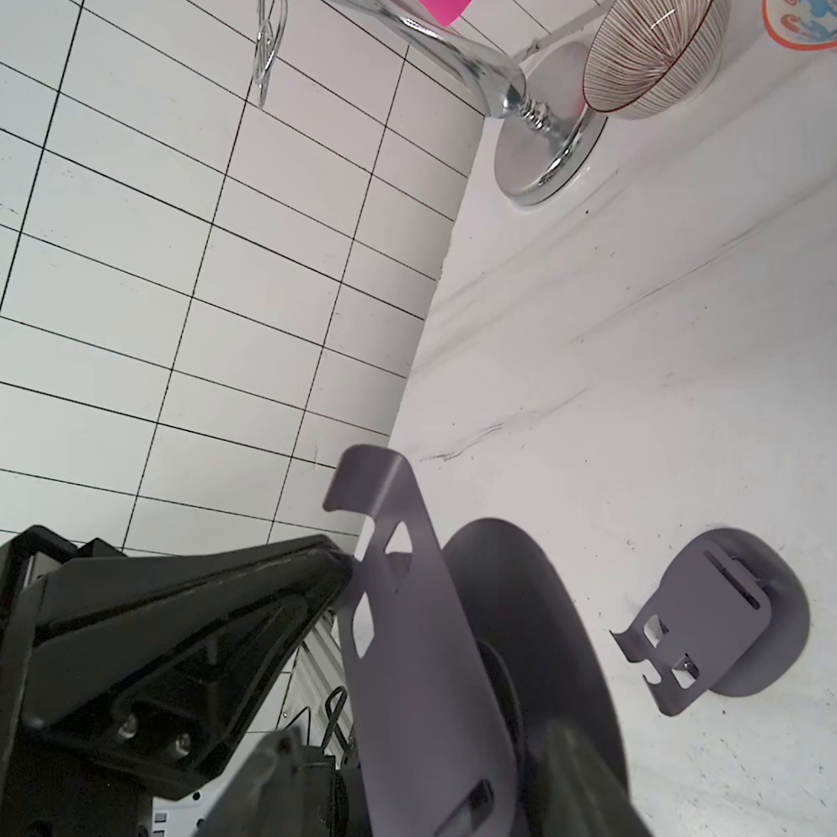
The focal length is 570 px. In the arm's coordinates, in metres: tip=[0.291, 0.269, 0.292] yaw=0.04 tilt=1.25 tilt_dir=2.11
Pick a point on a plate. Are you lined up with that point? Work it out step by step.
Plate: at (424, 674)
Going straight down, the gripper lands at: (486, 761)
Offset right in the picture ≈ -0.019 m
Offset up in the picture ≈ 0.016 m
Picture right, in the arm's axes = (cos(yaw), sin(yaw)) = (cos(0.04), sin(0.04)) = (0.999, 0.040)
Picture up, in the arm's axes = (-sin(yaw), cos(yaw)) = (-0.040, 0.999)
Move = offset right · picture right + offset up · picture up = -0.019 · (0.999, 0.040) + 0.016 · (-0.040, 0.999) = (-0.020, 0.015) m
Target = tip + move = (0.291, 0.269) + (-0.020, 0.015) = (0.271, 0.284) m
Length of the move = √((-0.020)² + 0.015²) = 0.025 m
Lined up (within 0.02 m)? 0.025 ≥ 0.02, so no
